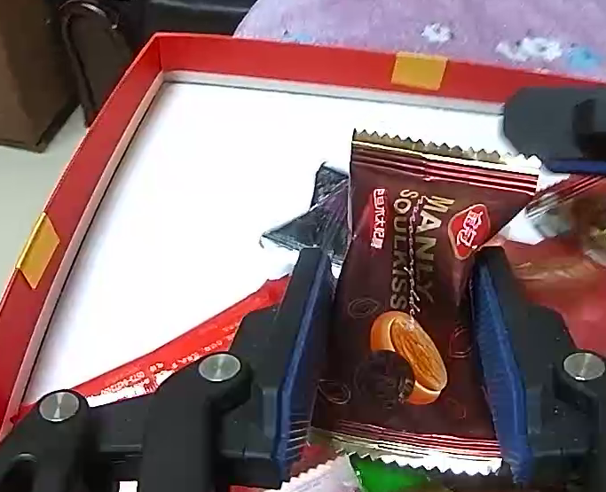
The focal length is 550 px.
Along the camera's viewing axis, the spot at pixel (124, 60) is 119.3 centimeters out.
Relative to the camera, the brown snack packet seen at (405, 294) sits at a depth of 11.0 centimeters.
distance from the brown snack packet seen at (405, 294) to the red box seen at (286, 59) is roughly 18.1 centimeters
